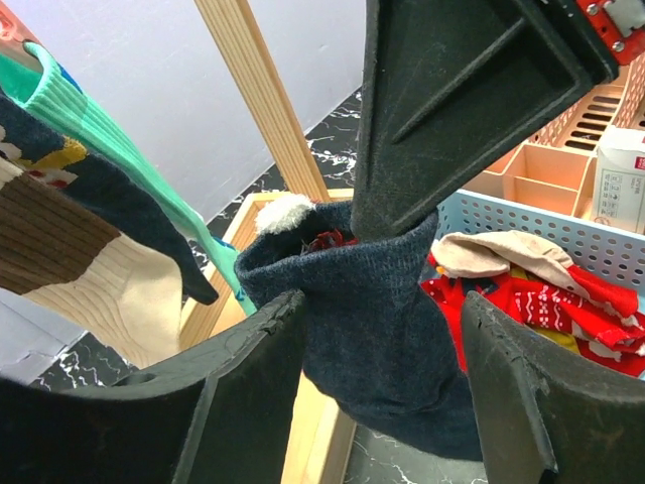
TCP advance needed to reach the orange clip located at x=6, y=40 ... 0.166m.
sideways alignment to the orange clip located at x=6, y=40 ... 0.216m to the left.
the teal-green sock left-right offset relative to the gripper ... 0.189m to the left.
the teal-green sock observed depth ... 0.241m.
